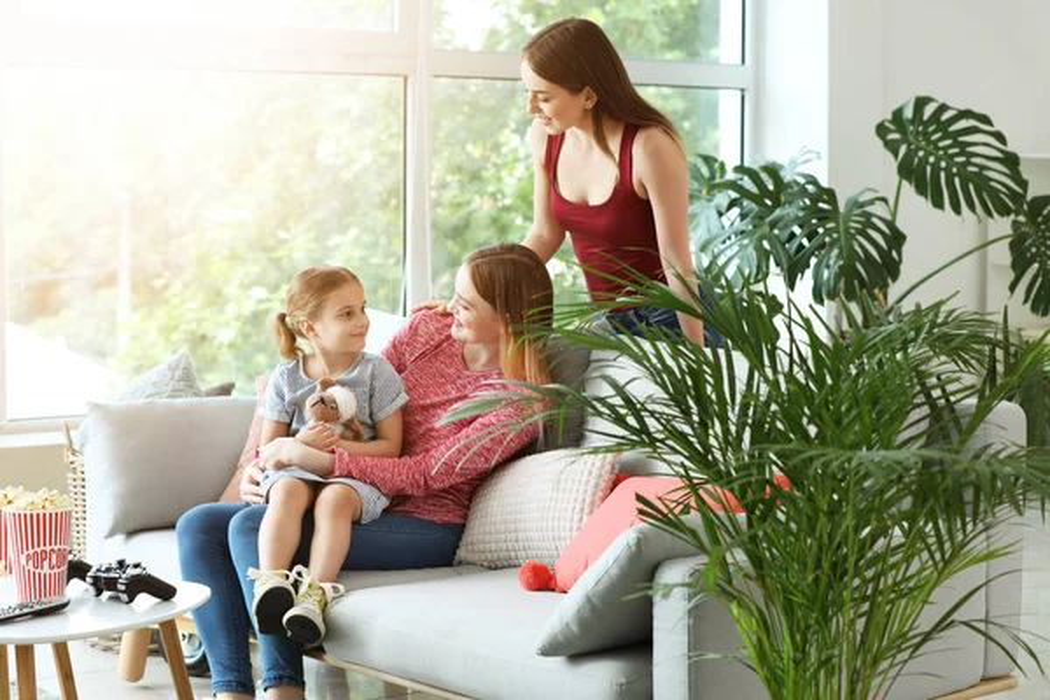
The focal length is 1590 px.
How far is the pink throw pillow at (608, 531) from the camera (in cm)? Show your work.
Edge pixels: (553, 586), (678, 479)
Actual span ≈ 31.2 cm
Apparent span = √((678 - 553)² + (586 - 479)²) = 165 px
Distance from the camera = focal length × actual span / apparent span = 1590 × 31.2 / 165 = 300.7 cm
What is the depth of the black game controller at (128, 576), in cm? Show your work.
Edge pixels: (67, 567), (176, 592)
Actual span ≈ 20.6 cm
Apparent span = √((176 - 67)² + (592 - 567)²) = 112 px
Distance from the camera = focal length × actual span / apparent span = 1590 × 20.6 / 112 = 292.4 cm
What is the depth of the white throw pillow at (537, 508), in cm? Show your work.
Edge pixels: (456, 562), (616, 455)
Actual span ≈ 39.7 cm
Apparent span = √((616 - 456)² + (562 - 455)²) = 192 px
Distance from the camera = focal length × actual span / apparent span = 1590 × 39.7 / 192 = 328.8 cm
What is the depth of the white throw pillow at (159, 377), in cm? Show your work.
Edge pixels: (118, 396), (202, 392)
Actual span ≈ 21.5 cm
Apparent span = √((202 - 118)² + (396 - 392)²) = 84 px
Distance from the camera = focal length × actual span / apparent span = 1590 × 21.5 / 84 = 407.0 cm
